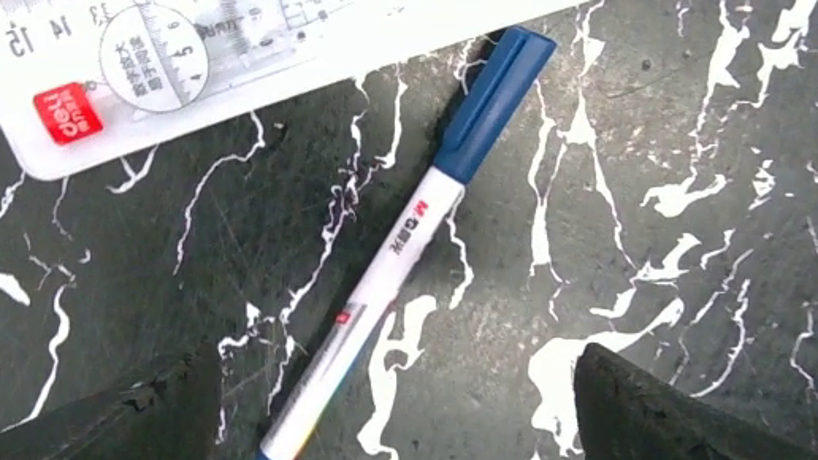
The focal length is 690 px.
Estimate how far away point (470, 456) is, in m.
0.21
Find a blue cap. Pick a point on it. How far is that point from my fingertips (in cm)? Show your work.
Where the fingertips would meet: at (395, 353), depth ≈ 14.9 cm
Blue cap: at (523, 49), depth ≈ 16.2 cm
Forward = object depth - fingertip depth = 16.2 - 14.9 = 1.3 cm
Right of the fingertips ≈ 3.0 cm
Down from the fingertips ≈ -7.0 cm
Distance = sqrt(forward^2 + right^2 + down^2) = sqrt(1.3^2 + 3.0^2 + (-7.0)^2) = 7.7 cm
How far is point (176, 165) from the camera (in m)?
0.17
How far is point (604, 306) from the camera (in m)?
0.20
